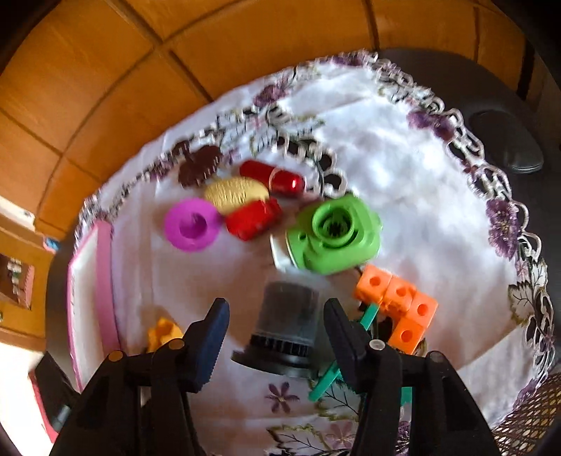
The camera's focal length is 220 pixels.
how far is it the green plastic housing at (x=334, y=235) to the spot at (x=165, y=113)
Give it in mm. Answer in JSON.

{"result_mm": 447}

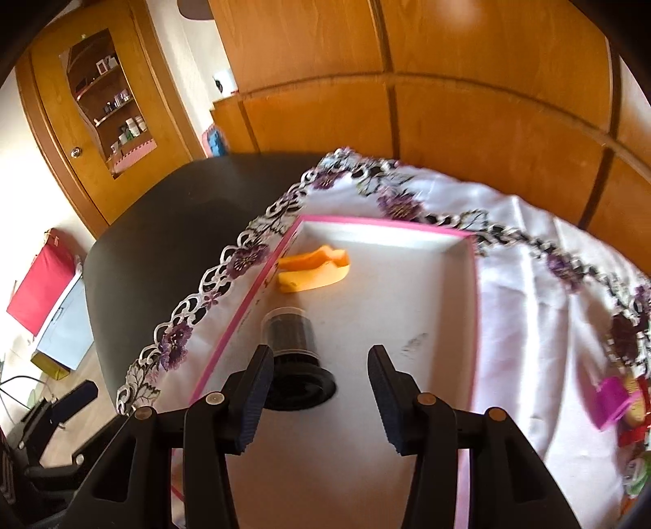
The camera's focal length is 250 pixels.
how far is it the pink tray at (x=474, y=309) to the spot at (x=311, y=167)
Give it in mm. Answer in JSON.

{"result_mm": 380}

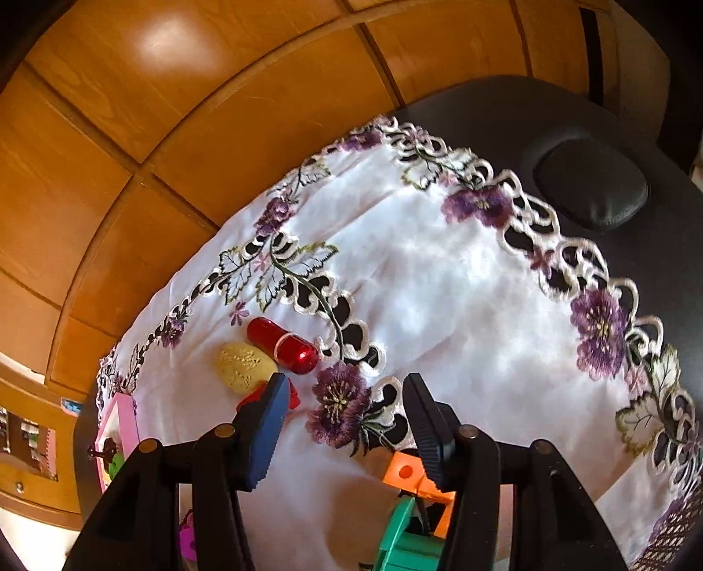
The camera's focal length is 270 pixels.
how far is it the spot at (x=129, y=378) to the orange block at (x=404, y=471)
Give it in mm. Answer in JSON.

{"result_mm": 457}

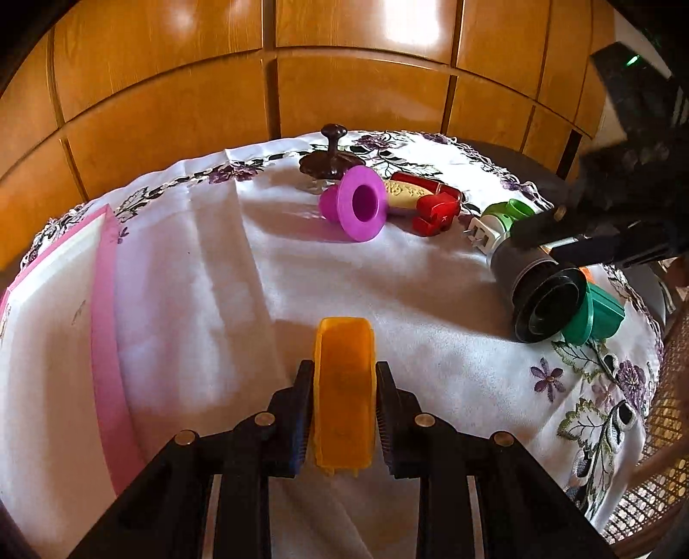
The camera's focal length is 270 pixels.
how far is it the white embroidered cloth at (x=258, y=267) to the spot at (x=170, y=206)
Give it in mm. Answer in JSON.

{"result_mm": 151}

